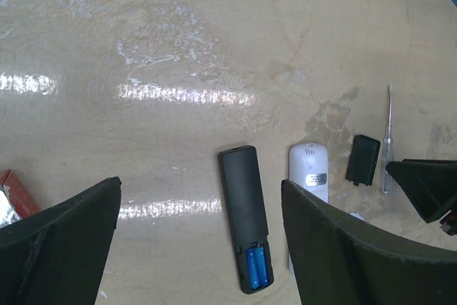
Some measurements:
How far do I shift left or right to line up with the thin screwdriver?
Options: left 230 mm | right 230 mm
Answer: right 230 mm
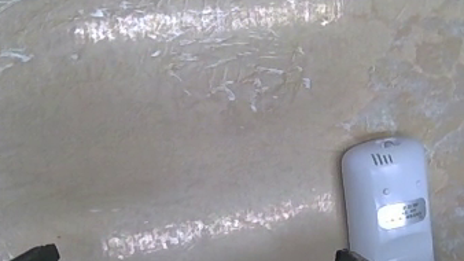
How far do I shift left or right to line up with the white remote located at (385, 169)?
Options: left 87 mm | right 87 mm
Answer: right 87 mm
